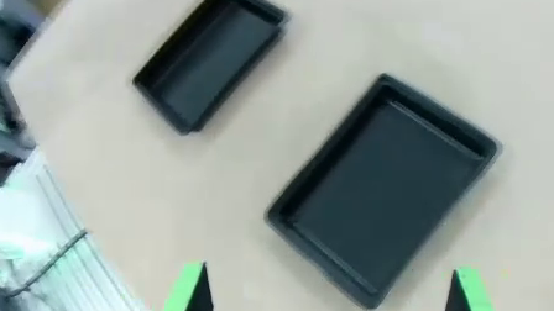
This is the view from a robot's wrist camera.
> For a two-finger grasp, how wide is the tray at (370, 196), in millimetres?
131 millimetres
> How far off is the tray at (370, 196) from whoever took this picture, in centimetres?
42.5 centimetres
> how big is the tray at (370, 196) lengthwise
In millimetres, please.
187 millimetres
